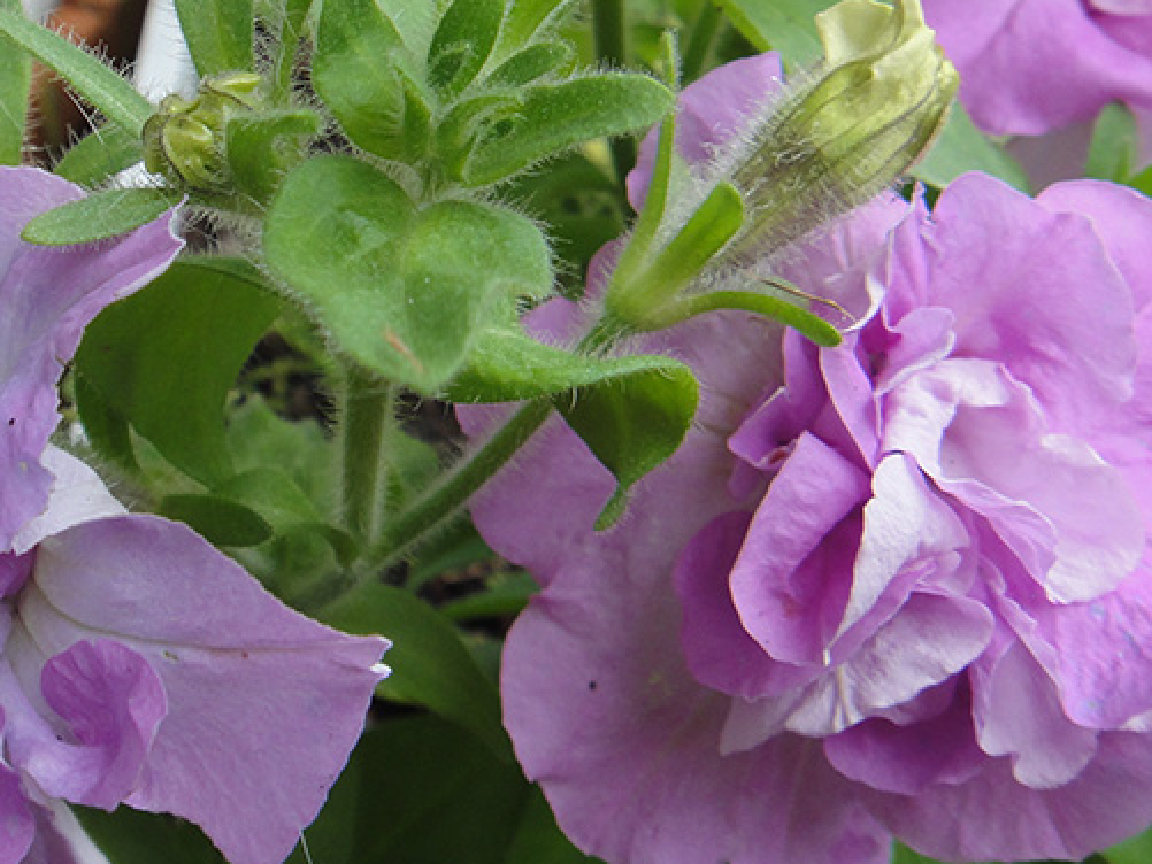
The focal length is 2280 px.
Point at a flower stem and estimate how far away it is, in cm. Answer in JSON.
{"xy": [364, 456], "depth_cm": 23.7}
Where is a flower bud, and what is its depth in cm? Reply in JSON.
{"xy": [845, 125], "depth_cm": 21.1}
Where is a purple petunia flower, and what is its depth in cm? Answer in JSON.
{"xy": [907, 548], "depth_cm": 20.5}
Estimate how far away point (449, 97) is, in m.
0.205
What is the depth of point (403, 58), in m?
0.203
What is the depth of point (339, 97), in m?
0.202
